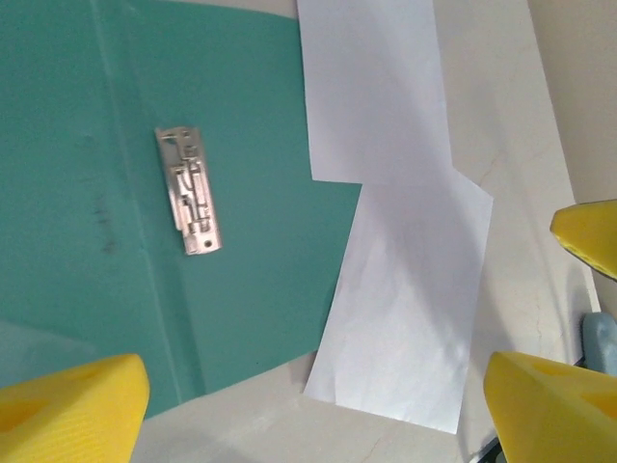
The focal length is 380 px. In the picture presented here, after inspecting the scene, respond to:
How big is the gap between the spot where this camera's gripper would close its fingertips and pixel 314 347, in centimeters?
25.2

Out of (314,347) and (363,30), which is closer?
(314,347)

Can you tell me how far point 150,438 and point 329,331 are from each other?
0.534 feet

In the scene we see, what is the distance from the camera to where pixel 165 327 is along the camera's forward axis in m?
0.27

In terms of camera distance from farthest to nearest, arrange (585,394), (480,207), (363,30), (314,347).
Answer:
(480,207) → (363,30) → (314,347) → (585,394)

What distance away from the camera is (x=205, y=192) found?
0.30 metres

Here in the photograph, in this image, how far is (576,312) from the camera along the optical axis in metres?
0.59

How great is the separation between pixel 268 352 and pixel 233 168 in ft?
0.51

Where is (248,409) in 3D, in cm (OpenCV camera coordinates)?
(-4.8, 14.2, 29.9)

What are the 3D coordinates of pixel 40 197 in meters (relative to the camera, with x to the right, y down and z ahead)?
(-0.173, -0.022, 0.242)

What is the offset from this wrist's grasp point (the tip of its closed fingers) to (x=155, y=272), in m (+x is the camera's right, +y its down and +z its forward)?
(-0.113, -0.005, 0.180)

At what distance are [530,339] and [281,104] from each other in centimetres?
45.4

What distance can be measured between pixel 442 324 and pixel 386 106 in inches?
9.93

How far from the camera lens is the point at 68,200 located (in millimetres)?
250

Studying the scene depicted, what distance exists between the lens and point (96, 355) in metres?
0.25

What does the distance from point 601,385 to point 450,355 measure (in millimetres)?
389

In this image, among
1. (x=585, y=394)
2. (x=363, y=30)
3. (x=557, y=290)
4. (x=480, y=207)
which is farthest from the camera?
(x=557, y=290)

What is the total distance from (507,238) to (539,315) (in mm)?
125

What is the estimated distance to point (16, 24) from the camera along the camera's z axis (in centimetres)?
24.6

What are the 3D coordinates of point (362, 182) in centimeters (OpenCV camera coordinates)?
(5.5, -4.9, 38.8)

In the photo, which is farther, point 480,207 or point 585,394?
point 480,207

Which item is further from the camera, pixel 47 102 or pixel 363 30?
pixel 363 30

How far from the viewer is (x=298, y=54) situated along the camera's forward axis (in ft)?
1.19

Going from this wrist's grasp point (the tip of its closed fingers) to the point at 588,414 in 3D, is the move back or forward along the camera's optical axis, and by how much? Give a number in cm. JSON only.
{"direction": "back", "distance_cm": 3.2}

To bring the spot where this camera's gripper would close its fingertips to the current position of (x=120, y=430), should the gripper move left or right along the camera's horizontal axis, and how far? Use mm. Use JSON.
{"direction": "left", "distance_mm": 43}

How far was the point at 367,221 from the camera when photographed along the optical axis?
0.39 meters

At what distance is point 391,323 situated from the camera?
0.39 meters
